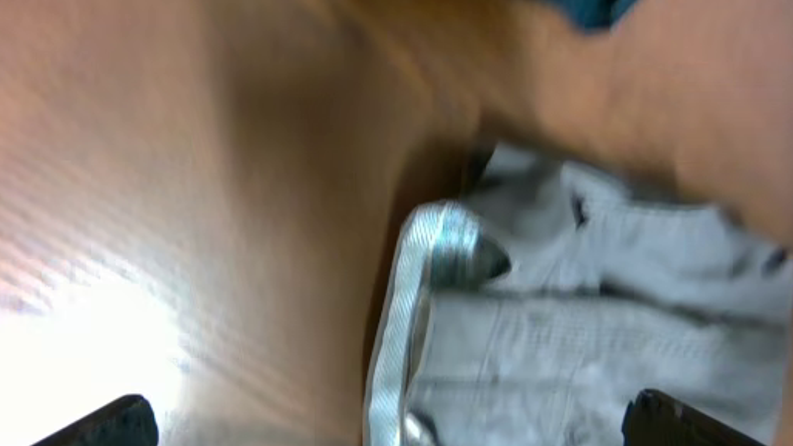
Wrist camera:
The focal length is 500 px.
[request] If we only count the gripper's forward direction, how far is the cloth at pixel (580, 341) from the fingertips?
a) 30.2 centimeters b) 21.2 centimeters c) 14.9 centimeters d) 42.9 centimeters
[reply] c
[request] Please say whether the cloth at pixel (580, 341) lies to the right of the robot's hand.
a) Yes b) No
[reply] a
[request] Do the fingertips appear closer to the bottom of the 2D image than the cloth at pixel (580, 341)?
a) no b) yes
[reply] b
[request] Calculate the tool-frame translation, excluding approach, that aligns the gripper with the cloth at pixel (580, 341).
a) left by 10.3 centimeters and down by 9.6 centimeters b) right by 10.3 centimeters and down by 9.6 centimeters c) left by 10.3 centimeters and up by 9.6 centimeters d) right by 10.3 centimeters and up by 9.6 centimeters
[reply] b
